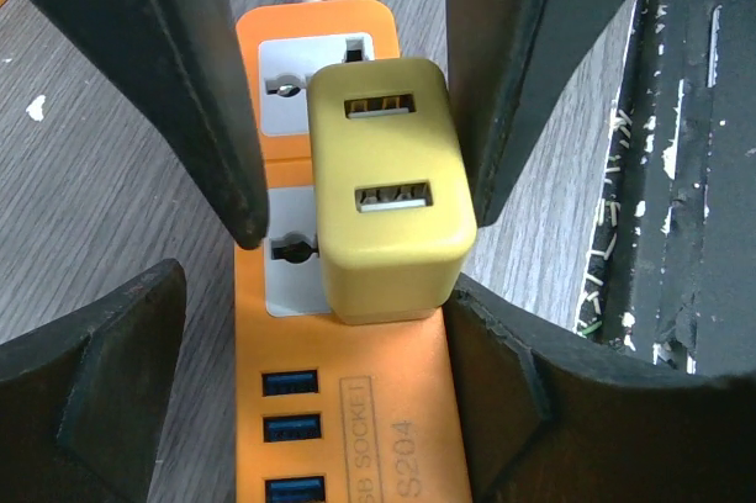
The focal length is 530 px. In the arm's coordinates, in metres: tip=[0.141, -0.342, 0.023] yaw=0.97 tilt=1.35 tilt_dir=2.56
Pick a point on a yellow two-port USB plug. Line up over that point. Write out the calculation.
Yellow two-port USB plug: at (387, 189)
Going straight down, the gripper lands at: (306, 274)
Error right in the image ≈ 0.018 m
Error up in the image ≈ -0.010 m, after correcting for the viewing angle (in raw pixels, the point is above the landing spot)
Image right, in the arm's axes = (cos(yaw), sin(yaw)) = (cos(0.97), sin(0.97)) = (0.565, 0.825)
Image up, in the arm's axes = (-sin(yaw), cos(yaw)) = (-0.825, 0.565)
Move = error right * image right + error up * image up = 0.018 * (0.565, 0.825) + (-0.010) * (-0.825, 0.565) = (0.018, 0.009) m
Target = tip + move = (0.141, -0.342) + (0.018, 0.009) = (0.159, -0.333) m
Distance to move = sqrt(0.018^2 + 0.009^2) = 0.02012 m
Lined up before moving (within 0.02 m)? 0.02012 >= 0.02, so no
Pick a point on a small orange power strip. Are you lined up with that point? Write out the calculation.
Small orange power strip: at (342, 404)
Going straight down, the gripper lands at: (306, 274)
Error right in the image ≈ 0.009 m
Error up in the image ≈ -0.038 m
Image right, in the arm's axes = (cos(yaw), sin(yaw)) = (cos(0.97), sin(0.97)) = (0.565, 0.825)
Image up, in the arm's axes = (-sin(yaw), cos(yaw)) = (-0.825, 0.565)
Move = error right * image right + error up * image up = 0.009 * (0.565, 0.825) + (-0.038) * (-0.825, 0.565) = (0.036, -0.014) m
Target = tip + move = (0.141, -0.342) + (0.036, -0.014) = (0.177, -0.356) m
Distance to move = sqrt(0.036^2 + (-0.014)^2) = 0.039 m
Lined up (within 0.02 m)? 0.039 >= 0.02, so no
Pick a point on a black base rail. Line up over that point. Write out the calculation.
Black base rail: at (730, 158)
Going straight down, the gripper lands at: (306, 274)
Error right in the image ≈ 0.136 m
Error up in the image ≈ 0.041 m
Image right, in the arm's axes = (cos(yaw), sin(yaw)) = (cos(0.97), sin(0.97)) = (0.565, 0.825)
Image up, in the arm's axes = (-sin(yaw), cos(yaw)) = (-0.825, 0.565)
Move = error right * image right + error up * image up = 0.136 * (0.565, 0.825) + 0.041 * (-0.825, 0.565) = (0.043, 0.135) m
Target = tip + move = (0.141, -0.342) + (0.043, 0.135) = (0.184, -0.207) m
Distance to move = sqrt(0.043^2 + 0.135^2) = 0.142 m
Lined up before moving (within 0.02 m)? 0.142 >= 0.02, so no
